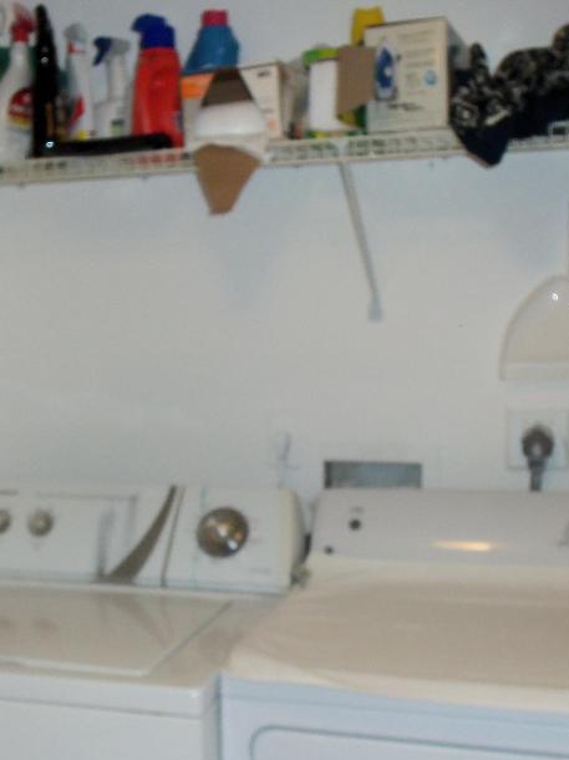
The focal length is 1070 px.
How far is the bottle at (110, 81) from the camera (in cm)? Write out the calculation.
Edges: (111, 37), (112, 137)
Real size ≈ 18.3 cm
Size in pixels = sqrt((112 - 111)^2 + (137 - 37)^2) = 100 px
Distance = focal length * real size / size in pixels = 1070 * 18.3 / 100 = 195.8 cm
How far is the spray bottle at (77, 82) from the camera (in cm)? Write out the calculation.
Edges: (77, 23), (80, 139)
Real size ≈ 21.5 cm
Size in pixels = sqrt((80 - 77)^2 + (139 - 23)^2) = 116 px
Distance = focal length * real size / size in pixels = 1070 * 21.5 / 116 = 198.3 cm
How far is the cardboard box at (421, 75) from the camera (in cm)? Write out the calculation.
Edges: (416, 18), (416, 132)
Real size ≈ 19.0 cm
Size in pixels = 132 - 18 = 114 px
Distance = focal length * real size / size in pixels = 1070 * 19.0 / 114 = 178.3 cm
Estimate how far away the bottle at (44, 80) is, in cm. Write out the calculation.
Edges: (47, 8), (41, 157)
Real size ≈ 26.5 cm
Size in pixels = sqrt((47 - 41)^2 + (157 - 8)^2) = 149 px
Distance = focal length * real size / size in pixels = 1070 * 26.5 / 149 = 190.3 cm
